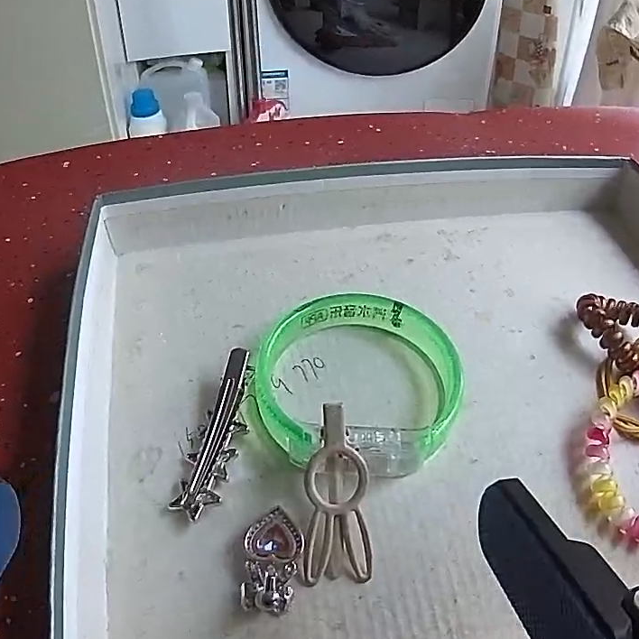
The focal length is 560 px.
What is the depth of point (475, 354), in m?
0.209
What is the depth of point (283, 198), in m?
0.252
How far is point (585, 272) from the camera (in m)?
0.240
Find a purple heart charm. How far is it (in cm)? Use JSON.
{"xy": [274, 559], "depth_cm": 15.5}
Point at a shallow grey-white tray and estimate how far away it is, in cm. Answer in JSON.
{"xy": [80, 392], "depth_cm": 18.2}
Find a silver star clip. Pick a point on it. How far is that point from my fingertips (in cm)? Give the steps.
Where the fingertips would meet: at (247, 467), depth ≈ 13.1 cm
Silver star clip: at (211, 446), depth ≈ 18.2 cm
Ahead = object depth − fingertip depth = 18.2 − 13.1 = 5.1 cm
Right of the fingertips ≈ -1.2 cm
Down from the fingertips ≈ 0.6 cm
Straight-line distance = √(ahead² + right² + down²) = √(5.1² + (-1.2)² + 0.6²) = 5.3 cm
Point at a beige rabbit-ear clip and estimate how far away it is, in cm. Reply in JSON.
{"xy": [338, 509], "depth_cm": 15.8}
